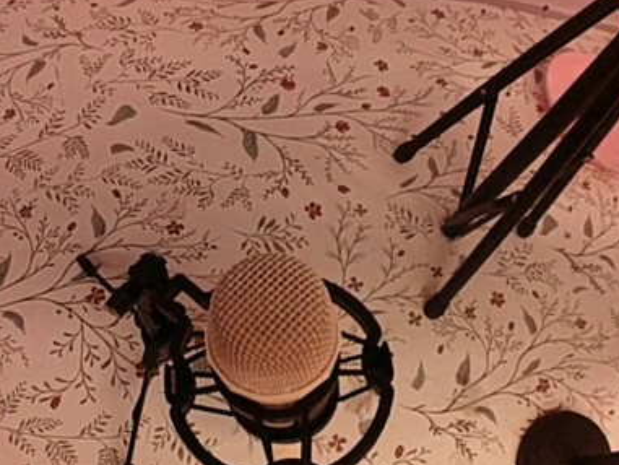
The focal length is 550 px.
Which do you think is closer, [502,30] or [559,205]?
[559,205]

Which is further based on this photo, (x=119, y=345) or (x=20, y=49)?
(x=20, y=49)

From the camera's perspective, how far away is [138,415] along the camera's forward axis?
1.220 ft

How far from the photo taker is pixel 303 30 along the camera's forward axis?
2.011ft

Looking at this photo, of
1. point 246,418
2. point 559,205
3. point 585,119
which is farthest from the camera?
point 559,205

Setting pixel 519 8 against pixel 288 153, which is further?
pixel 519 8

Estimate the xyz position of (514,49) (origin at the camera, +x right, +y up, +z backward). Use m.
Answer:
(0.272, 0.252, -0.688)

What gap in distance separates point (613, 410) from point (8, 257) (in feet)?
1.967

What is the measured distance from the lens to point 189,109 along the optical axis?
53.3 cm

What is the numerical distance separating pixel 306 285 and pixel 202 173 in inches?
13.58

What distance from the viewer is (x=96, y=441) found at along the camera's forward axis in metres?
0.387

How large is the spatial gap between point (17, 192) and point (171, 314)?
30.0 centimetres

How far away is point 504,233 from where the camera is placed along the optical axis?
0.392m

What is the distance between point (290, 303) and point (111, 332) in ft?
0.975

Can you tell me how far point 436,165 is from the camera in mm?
568

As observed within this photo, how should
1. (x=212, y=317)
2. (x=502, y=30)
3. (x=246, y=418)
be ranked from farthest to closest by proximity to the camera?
(x=502, y=30) > (x=246, y=418) > (x=212, y=317)

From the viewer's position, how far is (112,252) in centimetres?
45.5

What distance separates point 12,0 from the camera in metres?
0.551

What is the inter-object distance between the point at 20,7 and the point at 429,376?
0.594 meters

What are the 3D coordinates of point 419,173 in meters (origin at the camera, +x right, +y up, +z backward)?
(0.113, 0.062, -0.559)

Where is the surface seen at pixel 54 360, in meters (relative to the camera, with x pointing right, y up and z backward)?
(-0.207, -0.098, -0.406)

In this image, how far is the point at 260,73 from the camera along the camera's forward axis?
0.571m

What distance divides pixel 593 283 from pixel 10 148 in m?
0.617
